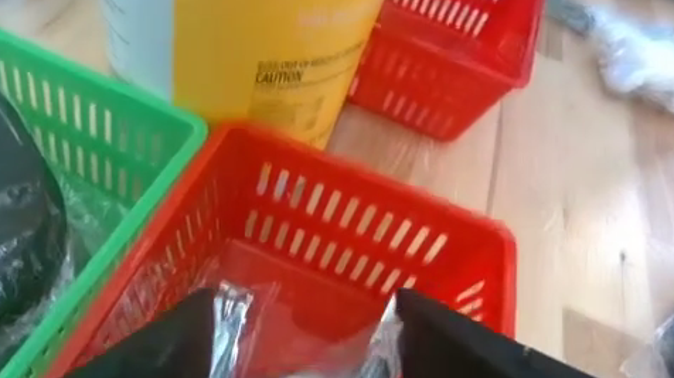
In the image, the sideways direction toward the green tray at column 118, row 139 for the gripper is left.
The red tray at column 313, row 225, compared to the green tray at column 118, row 139, appears on the right side in the image.
Sliding the red tray at column 313, row 225 over to the green tray at column 118, row 139 would move it in the image in this vertical direction: up.
